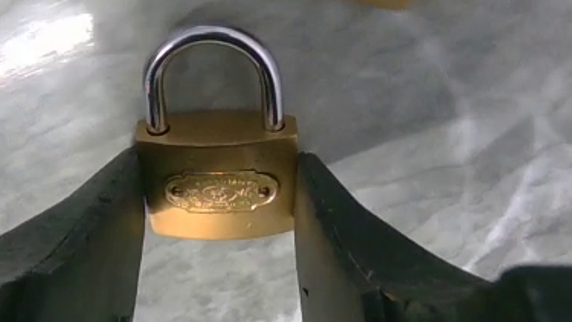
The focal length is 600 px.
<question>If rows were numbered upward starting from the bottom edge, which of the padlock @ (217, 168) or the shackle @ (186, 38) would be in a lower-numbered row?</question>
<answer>The padlock</answer>
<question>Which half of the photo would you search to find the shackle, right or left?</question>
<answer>Left</answer>
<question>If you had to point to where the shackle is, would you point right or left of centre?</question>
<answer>Left</answer>
